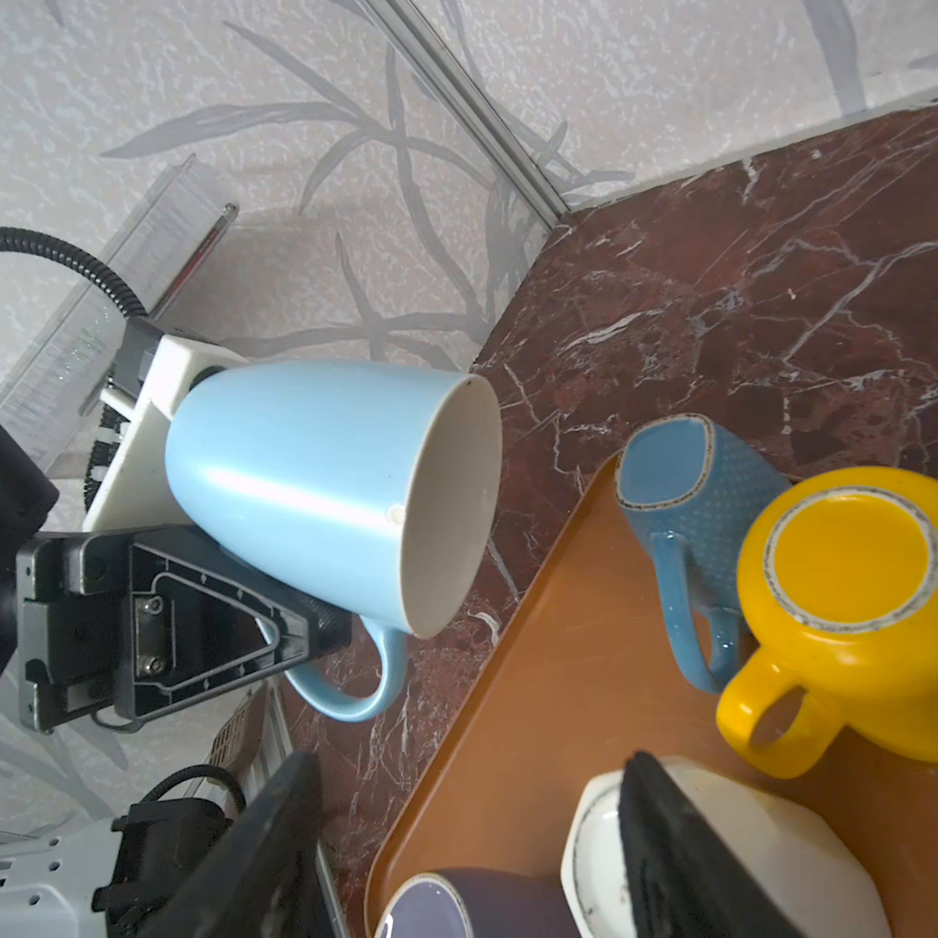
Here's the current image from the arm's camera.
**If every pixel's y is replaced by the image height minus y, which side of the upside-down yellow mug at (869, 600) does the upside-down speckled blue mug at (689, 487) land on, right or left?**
Left.

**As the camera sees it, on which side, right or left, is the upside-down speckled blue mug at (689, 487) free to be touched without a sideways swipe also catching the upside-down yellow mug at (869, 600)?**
Left.

